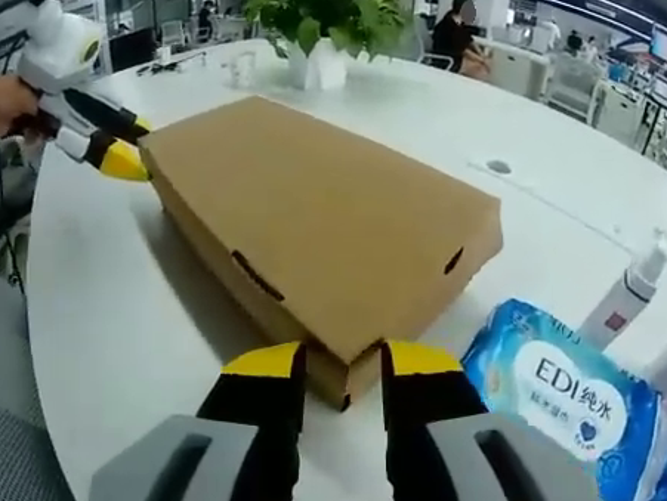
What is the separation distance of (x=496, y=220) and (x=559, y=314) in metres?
0.134

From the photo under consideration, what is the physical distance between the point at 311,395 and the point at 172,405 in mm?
96

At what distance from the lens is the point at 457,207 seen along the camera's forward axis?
17.6 centimetres

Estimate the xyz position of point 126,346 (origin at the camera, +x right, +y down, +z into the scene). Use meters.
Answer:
(-0.162, 0.082, 0.199)

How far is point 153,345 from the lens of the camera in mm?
204

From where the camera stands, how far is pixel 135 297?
233mm

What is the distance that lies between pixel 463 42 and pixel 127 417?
10.017ft

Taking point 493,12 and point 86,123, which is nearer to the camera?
point 86,123

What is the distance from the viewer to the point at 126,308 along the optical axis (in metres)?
0.224

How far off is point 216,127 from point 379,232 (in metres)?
0.200

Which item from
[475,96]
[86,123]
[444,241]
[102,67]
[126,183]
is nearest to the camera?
[444,241]

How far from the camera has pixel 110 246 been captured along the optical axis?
0.274 m

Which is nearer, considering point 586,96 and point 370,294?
point 370,294

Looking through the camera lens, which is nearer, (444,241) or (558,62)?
(444,241)

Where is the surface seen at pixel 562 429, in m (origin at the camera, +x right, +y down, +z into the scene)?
(0.133, 0.114, 0.125)

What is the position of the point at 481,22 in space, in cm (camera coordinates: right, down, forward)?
(246.0, -365.1, 366.9)

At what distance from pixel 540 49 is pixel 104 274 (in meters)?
5.765

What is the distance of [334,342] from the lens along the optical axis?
4.64 inches

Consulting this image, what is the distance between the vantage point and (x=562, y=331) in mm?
177

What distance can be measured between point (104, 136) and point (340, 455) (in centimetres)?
29.9

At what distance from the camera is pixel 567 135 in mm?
550

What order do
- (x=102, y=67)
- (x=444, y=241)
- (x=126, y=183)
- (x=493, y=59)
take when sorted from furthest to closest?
(x=493, y=59) > (x=102, y=67) > (x=126, y=183) > (x=444, y=241)

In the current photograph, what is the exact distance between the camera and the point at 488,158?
0.427m
